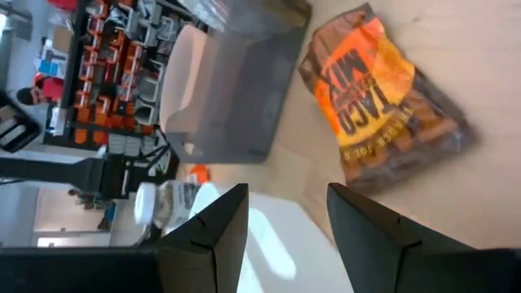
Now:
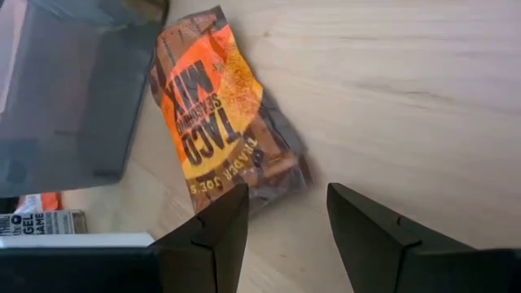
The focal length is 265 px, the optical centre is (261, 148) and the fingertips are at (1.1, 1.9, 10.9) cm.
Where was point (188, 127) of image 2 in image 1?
[344, 103]
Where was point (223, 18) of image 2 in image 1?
[371, 12]
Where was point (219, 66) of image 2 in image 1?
[372, 51]
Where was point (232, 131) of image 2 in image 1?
[387, 103]
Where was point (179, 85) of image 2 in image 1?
[335, 70]
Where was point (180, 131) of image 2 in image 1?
[336, 107]
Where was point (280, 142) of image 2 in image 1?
[436, 110]
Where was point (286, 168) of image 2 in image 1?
[443, 133]
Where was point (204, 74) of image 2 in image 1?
[359, 59]
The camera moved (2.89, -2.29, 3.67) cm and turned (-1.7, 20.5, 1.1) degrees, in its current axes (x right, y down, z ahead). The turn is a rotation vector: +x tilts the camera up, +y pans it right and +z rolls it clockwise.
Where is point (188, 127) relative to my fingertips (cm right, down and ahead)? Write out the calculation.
Same point in image 1: (344, 103)
Lens distortion: small
Corrected for the turn = (344, 103) rotated by (1.7, -20.5, -1.1) degrees = (246, 96)
Disparity in x = 246 - 188 = 58 px
Pixels from centre = 246 - 261 = -15 px
Depth = (focal length × move right - pixels from centre × move ahead) / disparity = (265 × 2.89 - (-15) × 3.67) / 58 = (765.85 - (-55.05)) / 58 = 820.9 / 58 = 14.2 cm
Right of the camera = (x - centre x) × depth / focal length = (188 - 261) × 14.2 / 265 = -3.9 cm
Down from the camera = (y - centre y) × depth / focal length = (127 - 148) × 14.2 / 265 = -1.1 cm
Offset = (right, down, depth) - fingertips = (-3.9, -1.1, 14.2) - (1.1, 1.9, 10.9) = (-5.0, -3.0, 3.3) cm
Between the fingers? no
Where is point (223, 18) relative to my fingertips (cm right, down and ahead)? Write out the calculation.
Same point in image 1: (371, 12)
Lens distortion: small
Corrected for the turn = (371, 12) rotated by (1.7, -20.5, -1.1) degrees = (269, 11)
Disparity in x = 269 - 223 = 46 px
Pixels from centre = 269 - 261 = 8 px
Depth = (focal length × move right - pixels from centre × move ahead) / disparity = (265 × 2.89 - 8 × 3.67) / 46 = (765.85 - 29.36) / 46 = 736.49 / 46 = 16.0 cm
Right of the camera = (x - centre x) × depth / focal length = (223 - 261) × 16.0 / 265 = -2.3 cm
Down from the camera = (y - centre y) × depth / focal length = (18 - 148) × 16.0 / 265 = -7.8 cm
Offset = (right, down, depth) - fingertips = (-2.3, -7.8, 16.0) - (1.1, 1.9, 10.9) = (-3.4, -9.7, 5.1) cm
Between the fingers? no
